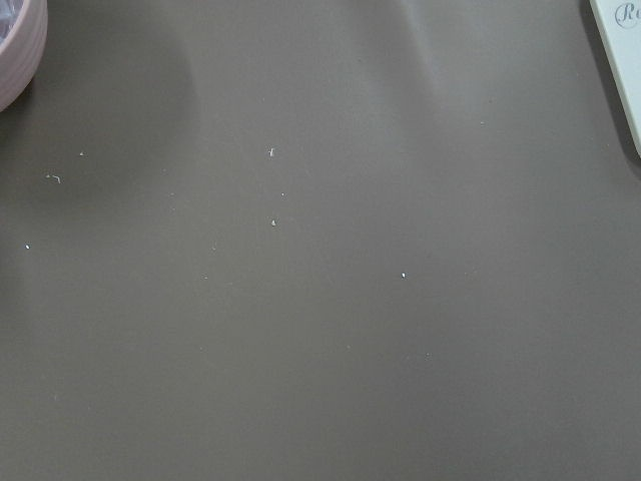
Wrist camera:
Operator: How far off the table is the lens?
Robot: It's 36.4 centimeters up.
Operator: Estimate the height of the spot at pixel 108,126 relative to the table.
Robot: Its height is 0.0 centimeters.
